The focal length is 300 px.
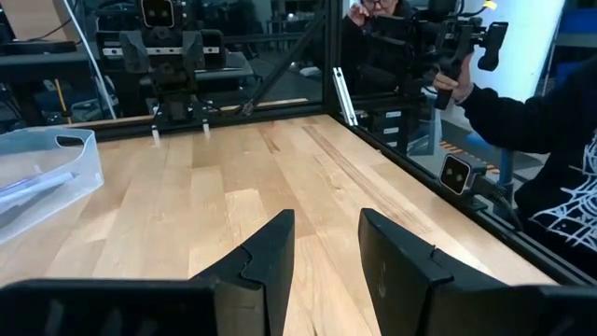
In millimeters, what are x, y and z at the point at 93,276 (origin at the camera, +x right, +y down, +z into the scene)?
(-206, 105, 297)

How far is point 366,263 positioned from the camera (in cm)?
9.6

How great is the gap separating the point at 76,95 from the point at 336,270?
2.460m

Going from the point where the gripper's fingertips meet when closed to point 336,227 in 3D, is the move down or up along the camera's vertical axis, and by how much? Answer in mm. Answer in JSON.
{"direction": "down", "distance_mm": 47}

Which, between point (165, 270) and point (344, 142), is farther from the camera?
point (344, 142)

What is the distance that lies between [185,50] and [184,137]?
0.717 ft

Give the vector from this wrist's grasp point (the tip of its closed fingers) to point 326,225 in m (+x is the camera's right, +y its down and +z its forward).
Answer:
(0.019, 0.045, 0.251)

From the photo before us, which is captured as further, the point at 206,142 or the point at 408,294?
the point at 206,142

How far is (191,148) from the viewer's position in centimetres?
58.7

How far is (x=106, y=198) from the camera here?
43.1 cm

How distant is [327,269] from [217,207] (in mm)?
180

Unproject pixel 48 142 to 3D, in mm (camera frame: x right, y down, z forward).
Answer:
(-412, -47, 486)

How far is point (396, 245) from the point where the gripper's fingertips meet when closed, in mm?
37

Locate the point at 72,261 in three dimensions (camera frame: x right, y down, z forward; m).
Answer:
(-0.243, 0.096, 0.317)

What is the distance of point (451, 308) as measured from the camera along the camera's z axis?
0.172 feet

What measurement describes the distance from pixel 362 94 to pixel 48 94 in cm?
215.1

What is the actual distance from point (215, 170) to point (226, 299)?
483 millimetres

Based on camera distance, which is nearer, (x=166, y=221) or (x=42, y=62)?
(x=166, y=221)

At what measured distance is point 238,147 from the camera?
58.5cm

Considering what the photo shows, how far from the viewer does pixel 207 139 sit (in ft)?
2.075

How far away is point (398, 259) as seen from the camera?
0.072 metres

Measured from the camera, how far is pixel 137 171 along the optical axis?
1.671 feet

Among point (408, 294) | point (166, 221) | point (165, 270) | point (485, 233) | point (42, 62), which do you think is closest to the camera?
point (408, 294)

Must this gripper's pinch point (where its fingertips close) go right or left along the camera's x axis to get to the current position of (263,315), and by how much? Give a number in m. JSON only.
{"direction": "left", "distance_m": 0.017}

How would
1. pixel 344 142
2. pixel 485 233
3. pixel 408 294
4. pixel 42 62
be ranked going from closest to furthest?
pixel 408 294, pixel 485 233, pixel 344 142, pixel 42 62

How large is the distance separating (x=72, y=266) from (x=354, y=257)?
0.293m

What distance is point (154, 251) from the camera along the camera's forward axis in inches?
12.93
